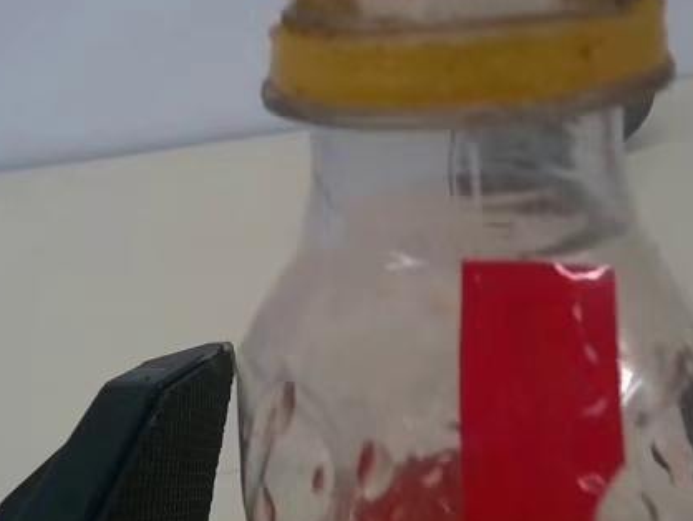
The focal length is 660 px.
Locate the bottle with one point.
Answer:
(470, 453)

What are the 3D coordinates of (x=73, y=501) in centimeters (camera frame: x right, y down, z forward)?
(-2.5, 2.2, 6.1)

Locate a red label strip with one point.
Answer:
(537, 467)

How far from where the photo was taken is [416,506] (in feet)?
0.22

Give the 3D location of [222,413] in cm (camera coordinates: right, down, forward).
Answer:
(-1.8, 2.2, 9.4)

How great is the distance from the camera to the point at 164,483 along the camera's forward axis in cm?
7.2

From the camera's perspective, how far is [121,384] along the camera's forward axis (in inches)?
3.04

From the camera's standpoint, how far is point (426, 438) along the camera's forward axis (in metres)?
0.07

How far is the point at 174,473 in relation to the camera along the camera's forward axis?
0.08 metres

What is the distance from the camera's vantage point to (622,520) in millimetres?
61

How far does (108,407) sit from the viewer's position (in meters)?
0.07

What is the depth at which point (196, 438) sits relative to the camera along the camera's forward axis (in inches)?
3.28
